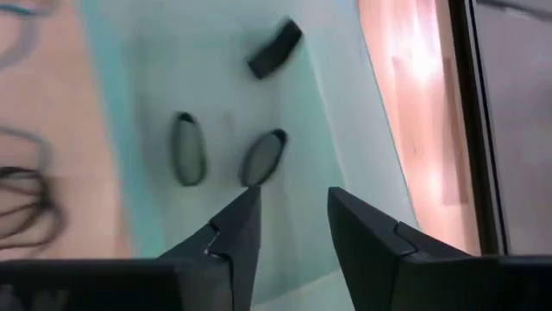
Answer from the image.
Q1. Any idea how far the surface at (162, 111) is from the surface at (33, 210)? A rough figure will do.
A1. About 4 inches

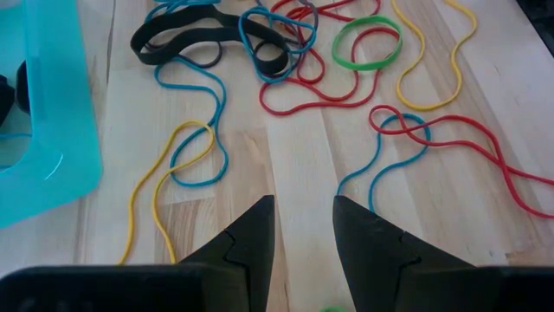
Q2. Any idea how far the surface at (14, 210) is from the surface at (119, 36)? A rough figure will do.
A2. About 7 inches

